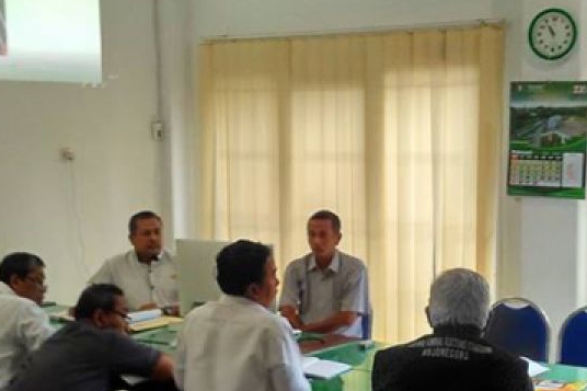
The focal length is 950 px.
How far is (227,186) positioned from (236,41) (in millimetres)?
980

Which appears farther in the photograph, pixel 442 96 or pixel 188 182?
pixel 188 182

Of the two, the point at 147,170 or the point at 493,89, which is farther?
the point at 147,170

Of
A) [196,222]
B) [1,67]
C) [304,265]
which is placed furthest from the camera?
[196,222]

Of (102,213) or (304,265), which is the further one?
(102,213)

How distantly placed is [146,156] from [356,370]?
324cm

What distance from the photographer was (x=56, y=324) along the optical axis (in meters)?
4.58

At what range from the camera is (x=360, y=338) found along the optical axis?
4.35m

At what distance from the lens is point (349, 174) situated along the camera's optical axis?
585cm

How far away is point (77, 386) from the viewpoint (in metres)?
3.40

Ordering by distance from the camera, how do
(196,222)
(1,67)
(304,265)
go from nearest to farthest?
(304,265)
(1,67)
(196,222)

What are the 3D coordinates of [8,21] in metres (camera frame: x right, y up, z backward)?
(-1.67, 1.02, -5.64)

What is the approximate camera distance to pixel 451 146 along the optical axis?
17.7 ft

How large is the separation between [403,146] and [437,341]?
125 inches

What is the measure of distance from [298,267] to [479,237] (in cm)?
116

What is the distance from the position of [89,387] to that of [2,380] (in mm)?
470

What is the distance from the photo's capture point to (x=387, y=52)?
221 inches

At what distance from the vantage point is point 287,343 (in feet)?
10.2

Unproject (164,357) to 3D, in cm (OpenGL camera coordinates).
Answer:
(-47, -60, -355)

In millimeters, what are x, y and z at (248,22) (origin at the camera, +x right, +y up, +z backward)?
(-301, 1160, -6343)

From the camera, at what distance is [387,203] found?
5670 mm

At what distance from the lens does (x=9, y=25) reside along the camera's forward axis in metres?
5.64

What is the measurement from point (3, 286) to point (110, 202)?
2.41m
